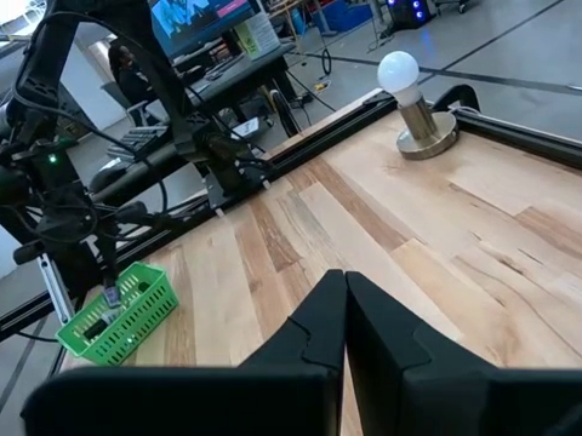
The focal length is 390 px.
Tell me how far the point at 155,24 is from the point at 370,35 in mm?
4382

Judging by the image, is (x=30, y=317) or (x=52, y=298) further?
(x=30, y=317)

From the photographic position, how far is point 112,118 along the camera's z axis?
184.68 inches

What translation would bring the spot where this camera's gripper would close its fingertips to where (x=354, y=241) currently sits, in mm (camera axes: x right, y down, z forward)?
(69, 12, 405)

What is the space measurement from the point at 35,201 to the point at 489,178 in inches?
23.52

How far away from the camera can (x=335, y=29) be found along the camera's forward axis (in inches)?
223.17

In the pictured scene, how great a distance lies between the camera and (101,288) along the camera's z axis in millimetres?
770

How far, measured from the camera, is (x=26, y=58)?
21.10 inches

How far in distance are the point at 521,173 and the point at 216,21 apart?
0.937 metres

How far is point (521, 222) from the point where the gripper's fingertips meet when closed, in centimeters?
37.3

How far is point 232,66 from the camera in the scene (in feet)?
4.249

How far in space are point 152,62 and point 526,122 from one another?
2083mm

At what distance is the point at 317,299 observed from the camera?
0.083 m

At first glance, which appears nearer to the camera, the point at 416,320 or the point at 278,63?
the point at 416,320

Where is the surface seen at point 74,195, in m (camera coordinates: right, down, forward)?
(-0.301, -0.031, 0.557)

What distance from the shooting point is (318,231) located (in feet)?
1.882

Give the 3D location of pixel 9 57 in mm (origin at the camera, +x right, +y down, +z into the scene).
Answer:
(-3133, -1789, 4466)

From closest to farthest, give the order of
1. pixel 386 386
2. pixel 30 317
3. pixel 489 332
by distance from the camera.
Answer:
1. pixel 386 386
2. pixel 489 332
3. pixel 30 317

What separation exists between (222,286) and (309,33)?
19.163 ft

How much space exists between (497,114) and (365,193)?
6.862 ft

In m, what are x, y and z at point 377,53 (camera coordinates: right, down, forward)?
(0.984, -1.857, 4.385)

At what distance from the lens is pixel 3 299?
336.7 centimetres

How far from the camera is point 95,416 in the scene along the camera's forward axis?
3.5cm

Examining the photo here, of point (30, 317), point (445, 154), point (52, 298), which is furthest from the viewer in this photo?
point (30, 317)

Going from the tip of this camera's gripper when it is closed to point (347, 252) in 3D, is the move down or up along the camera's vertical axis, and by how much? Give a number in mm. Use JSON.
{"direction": "down", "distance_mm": 26}

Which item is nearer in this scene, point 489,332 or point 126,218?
point 489,332

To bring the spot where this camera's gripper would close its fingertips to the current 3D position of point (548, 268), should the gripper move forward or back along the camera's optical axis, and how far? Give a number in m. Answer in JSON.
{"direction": "forward", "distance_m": 0.236}
